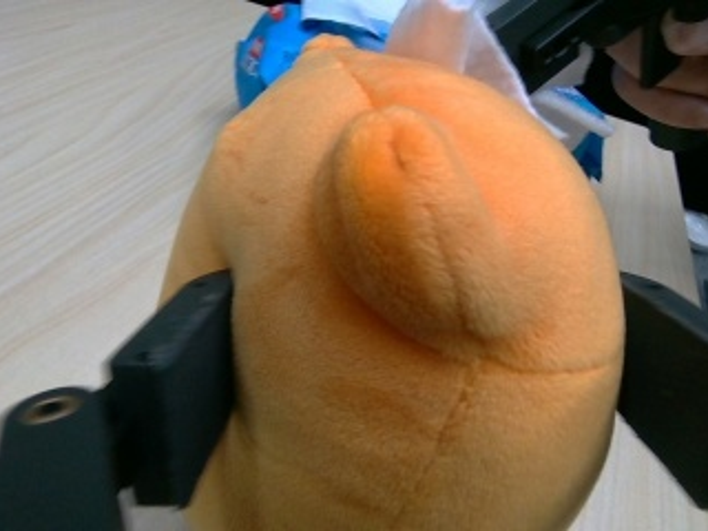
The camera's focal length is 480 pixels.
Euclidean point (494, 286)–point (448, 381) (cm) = 1.4
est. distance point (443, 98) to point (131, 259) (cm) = 18.6
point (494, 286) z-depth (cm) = 5.9
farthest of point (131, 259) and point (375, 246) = point (131, 259)
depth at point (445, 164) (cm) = 6.2
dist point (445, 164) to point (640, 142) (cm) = 40.4
